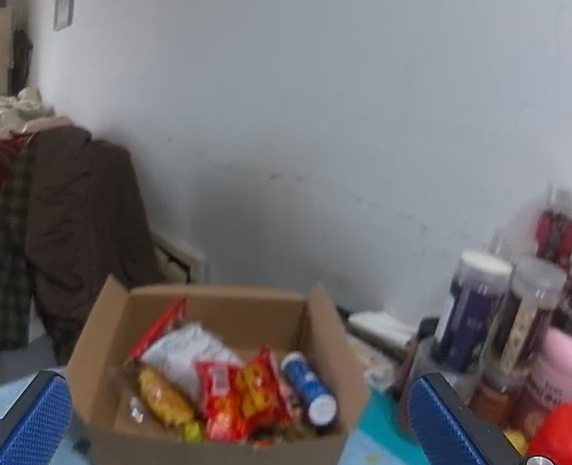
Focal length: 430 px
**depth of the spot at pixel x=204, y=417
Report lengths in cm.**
about 41.7 cm

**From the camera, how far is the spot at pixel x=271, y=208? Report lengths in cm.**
about 89.4 cm

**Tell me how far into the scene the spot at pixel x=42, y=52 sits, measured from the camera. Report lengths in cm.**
about 209.8 cm

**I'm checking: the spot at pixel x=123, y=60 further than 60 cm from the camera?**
yes

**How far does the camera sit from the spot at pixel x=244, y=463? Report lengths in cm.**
about 33.3 cm

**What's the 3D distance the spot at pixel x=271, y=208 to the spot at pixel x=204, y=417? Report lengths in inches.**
about 21.2 in

